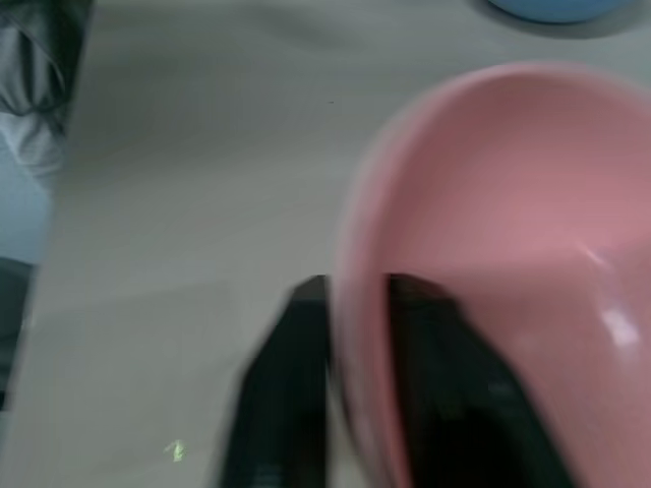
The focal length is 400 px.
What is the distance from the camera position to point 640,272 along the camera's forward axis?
4.94 inches

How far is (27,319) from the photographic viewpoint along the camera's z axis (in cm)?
14.5

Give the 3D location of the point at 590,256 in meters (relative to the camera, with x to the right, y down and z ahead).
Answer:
(0.090, 0.004, 0.132)

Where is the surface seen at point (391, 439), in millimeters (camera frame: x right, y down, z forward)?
(12, 33, 68)

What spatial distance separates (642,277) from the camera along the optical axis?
0.411 ft

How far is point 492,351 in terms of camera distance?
0.217ft

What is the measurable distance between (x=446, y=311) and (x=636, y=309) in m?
0.10

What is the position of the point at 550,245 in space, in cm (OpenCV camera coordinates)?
(7.5, 0.1, 13.0)

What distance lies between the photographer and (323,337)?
6.7cm

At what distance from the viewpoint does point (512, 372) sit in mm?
64

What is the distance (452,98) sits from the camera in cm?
8.3

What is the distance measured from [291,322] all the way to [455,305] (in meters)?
0.03

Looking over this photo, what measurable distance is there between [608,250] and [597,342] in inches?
1.18

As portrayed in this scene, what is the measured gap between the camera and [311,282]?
77mm

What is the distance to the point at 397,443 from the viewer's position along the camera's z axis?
0.07m
